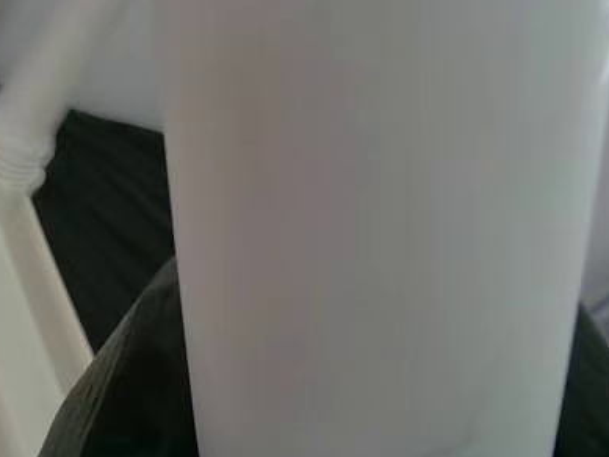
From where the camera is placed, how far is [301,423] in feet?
0.175

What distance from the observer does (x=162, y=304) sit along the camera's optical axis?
67 millimetres

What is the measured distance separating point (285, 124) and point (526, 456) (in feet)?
0.118

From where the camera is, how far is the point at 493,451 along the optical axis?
0.054 metres

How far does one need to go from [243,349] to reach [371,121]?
0.88 inches

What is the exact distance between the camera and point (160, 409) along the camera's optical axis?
0.059m

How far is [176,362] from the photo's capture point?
6.2 cm

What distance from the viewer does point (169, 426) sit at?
0.190ft

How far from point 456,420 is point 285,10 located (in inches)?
1.46

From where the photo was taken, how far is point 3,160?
15.22 inches

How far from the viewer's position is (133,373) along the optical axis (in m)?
0.061

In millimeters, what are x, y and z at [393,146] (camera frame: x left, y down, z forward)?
(-8, -7, 56)

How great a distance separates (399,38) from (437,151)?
0.033 ft

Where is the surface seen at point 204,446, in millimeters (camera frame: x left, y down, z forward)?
(9, 20, 59)

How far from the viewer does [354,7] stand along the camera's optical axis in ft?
0.173

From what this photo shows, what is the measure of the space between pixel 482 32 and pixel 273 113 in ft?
0.062

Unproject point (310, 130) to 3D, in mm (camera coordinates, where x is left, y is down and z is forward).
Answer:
(-1, -9, 57)
